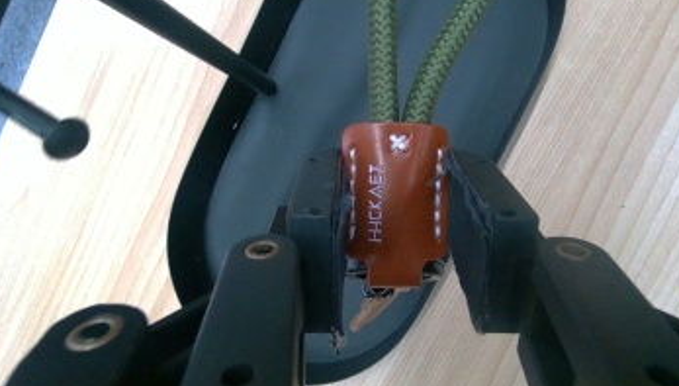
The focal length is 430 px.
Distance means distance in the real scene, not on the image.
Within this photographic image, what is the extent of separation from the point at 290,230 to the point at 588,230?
0.679ft

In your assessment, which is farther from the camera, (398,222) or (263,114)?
(263,114)

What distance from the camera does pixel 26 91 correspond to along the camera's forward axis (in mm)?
314

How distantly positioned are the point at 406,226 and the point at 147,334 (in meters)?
0.054

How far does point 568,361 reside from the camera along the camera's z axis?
6.0cm

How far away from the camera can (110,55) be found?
299 millimetres

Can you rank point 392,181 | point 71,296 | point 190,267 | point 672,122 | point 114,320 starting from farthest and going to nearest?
point 71,296, point 190,267, point 672,122, point 392,181, point 114,320

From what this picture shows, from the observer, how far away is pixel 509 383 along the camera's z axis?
236 millimetres

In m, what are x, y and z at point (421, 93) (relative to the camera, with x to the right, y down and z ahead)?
(0.020, -0.024, 0.100)

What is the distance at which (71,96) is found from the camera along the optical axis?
305 mm

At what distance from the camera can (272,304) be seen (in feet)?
0.211

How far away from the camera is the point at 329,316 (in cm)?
8.2

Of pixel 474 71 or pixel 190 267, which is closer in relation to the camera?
pixel 474 71

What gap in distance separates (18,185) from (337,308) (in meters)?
0.324

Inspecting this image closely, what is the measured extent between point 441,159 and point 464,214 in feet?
0.050

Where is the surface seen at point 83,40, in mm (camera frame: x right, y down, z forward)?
(-176, -105, 304)

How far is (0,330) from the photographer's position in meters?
0.315
